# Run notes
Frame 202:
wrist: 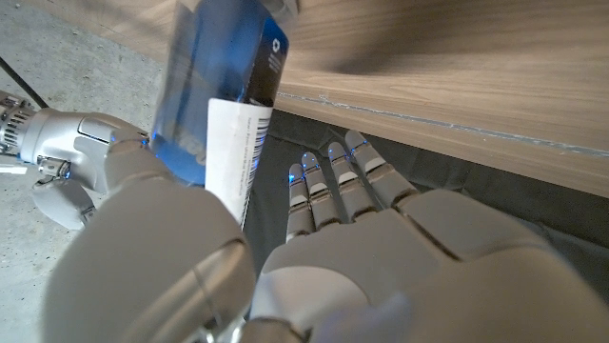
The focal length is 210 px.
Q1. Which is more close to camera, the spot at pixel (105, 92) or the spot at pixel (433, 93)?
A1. The spot at pixel (433, 93) is nearer.

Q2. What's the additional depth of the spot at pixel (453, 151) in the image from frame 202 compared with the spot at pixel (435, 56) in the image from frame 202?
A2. Something like 0.284 meters.

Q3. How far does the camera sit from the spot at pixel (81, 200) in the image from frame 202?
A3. The depth is 0.256 meters.

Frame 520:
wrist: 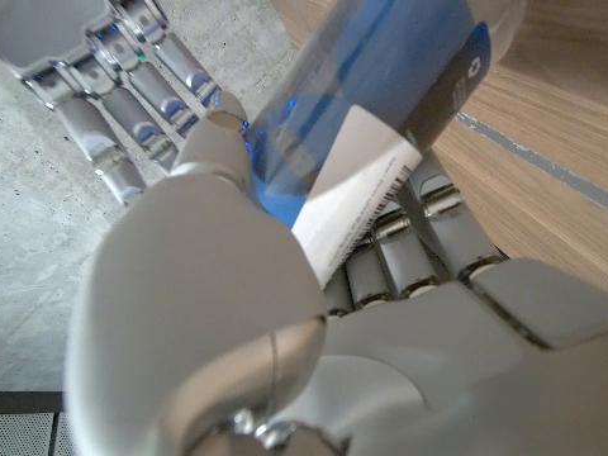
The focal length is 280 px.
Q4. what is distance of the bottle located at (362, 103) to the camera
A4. 0.084 meters, roughly.

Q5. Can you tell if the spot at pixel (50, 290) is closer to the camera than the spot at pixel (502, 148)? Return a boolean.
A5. False

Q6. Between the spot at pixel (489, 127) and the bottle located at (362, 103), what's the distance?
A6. My estimate is 0.259 meters.

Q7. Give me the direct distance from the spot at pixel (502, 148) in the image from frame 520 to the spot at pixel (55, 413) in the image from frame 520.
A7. About 1.648 meters.

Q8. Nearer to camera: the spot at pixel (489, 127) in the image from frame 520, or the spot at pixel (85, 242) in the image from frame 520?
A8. Going with the spot at pixel (489, 127) in the image from frame 520.

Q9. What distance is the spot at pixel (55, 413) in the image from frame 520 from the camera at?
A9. Its depth is about 1.180 meters.

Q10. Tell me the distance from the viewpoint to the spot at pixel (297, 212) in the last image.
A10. Estimated at 0.096 meters.

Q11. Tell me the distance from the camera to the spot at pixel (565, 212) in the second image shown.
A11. Roughly 0.248 meters.

